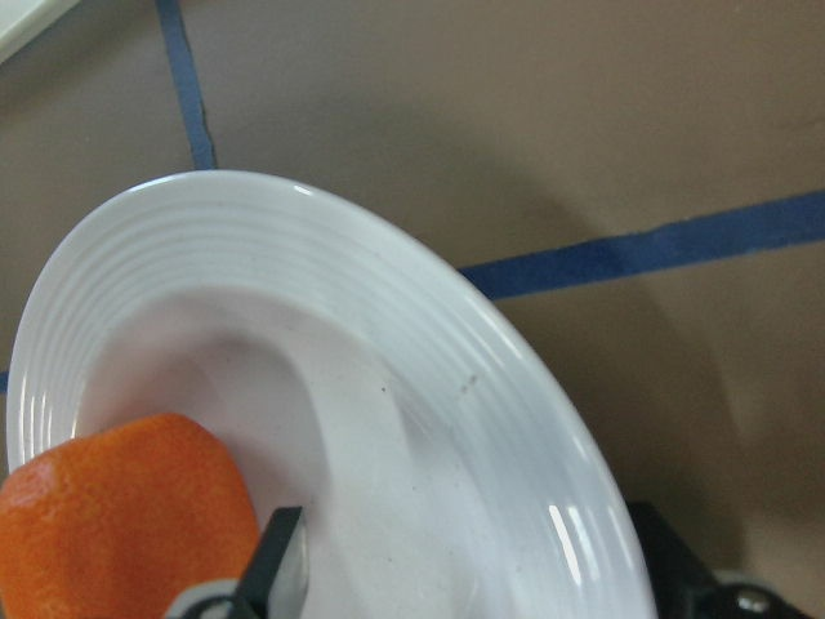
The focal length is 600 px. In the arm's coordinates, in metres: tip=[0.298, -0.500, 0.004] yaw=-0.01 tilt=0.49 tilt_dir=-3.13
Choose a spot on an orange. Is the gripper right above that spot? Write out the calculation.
Orange: at (130, 515)
Going straight down, the gripper lands at: (459, 525)
Gap right in the image ≈ -0.072 m
Gap up in the image ≈ 0.007 m
Image right, in the arm's axes = (cos(yaw), sin(yaw)) = (cos(-0.01), sin(-0.01)) = (1.000, -0.010)
Image up, in the arm's axes = (-sin(yaw), cos(yaw)) = (0.010, 1.000)
Move = gap right × image right + gap up × image up = -0.072 × (1.000, -0.010) + 0.007 × (0.010, 1.000) = (-0.072, 0.008) m
Target = tip + move = (0.298, -0.500) + (-0.072, 0.008) = (0.226, -0.492) m
Distance to move = √((-0.072)² + 0.008²) = 0.072 m
Lined up (within 0.02 m)? 0.072 ≥ 0.02, so no
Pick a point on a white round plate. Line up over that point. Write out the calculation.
White round plate: at (241, 302)
Going straight down, the gripper lands at: (459, 525)
Gap right in the image ≈ -0.057 m
Gap up in the image ≈ 0.059 m
Image right, in the arm's axes = (cos(yaw), sin(yaw)) = (cos(-0.01), sin(-0.01)) = (1.000, -0.010)
Image up, in the arm's axes = (-sin(yaw), cos(yaw)) = (0.010, 1.000)
Move = gap right × image right + gap up × image up = -0.057 × (1.000, -0.010) + 0.059 × (0.010, 1.000) = (-0.056, 0.060) m
Target = tip + move = (0.298, -0.500) + (-0.056, 0.060) = (0.242, -0.440) m
Distance to move = √((-0.056)² + 0.060²) = 0.082 m
Lined up before the move (within 0.02 m)? 0.082 ≥ 0.02, so no
